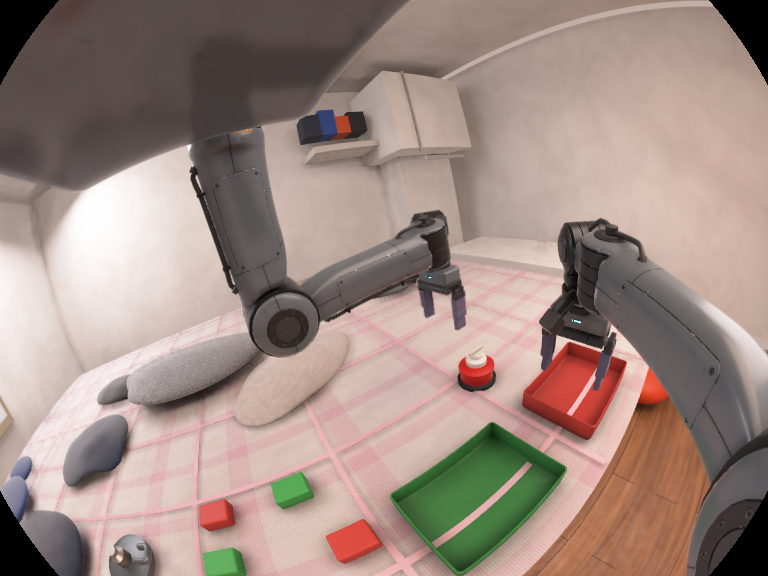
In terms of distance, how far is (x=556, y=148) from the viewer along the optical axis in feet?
6.086

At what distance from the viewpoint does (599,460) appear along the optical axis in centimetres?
30.8

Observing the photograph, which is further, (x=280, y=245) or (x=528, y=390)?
(x=528, y=390)

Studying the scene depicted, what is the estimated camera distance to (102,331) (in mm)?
1518

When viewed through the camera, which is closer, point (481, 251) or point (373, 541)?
point (373, 541)

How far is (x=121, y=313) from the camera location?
1.639m

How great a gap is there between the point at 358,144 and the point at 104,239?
8.799 ft

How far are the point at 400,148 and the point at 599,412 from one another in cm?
222.8

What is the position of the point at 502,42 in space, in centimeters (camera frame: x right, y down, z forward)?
(111.6, -231.2, 150.2)

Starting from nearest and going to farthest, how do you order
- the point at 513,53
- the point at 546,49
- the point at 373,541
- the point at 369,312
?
the point at 373,541
the point at 369,312
the point at 546,49
the point at 513,53

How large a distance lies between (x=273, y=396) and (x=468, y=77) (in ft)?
11.349

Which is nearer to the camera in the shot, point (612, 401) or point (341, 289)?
point (341, 289)

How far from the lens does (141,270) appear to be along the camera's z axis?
1717 millimetres

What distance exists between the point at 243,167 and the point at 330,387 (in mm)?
704

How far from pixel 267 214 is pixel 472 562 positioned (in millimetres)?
581

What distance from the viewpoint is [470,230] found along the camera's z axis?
3.291 m

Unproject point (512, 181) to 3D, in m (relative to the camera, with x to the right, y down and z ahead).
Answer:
(1.401, -1.161, 2.457)

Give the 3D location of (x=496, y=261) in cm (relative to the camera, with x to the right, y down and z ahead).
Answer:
(87.2, -20.5, 189.5)

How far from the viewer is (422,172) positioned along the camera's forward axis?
101.37 inches

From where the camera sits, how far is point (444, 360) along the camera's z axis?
79.1 cm

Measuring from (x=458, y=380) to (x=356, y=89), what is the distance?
10.326 feet

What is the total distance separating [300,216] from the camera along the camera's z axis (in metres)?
2.443

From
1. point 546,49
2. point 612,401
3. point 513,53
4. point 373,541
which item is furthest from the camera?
point 513,53
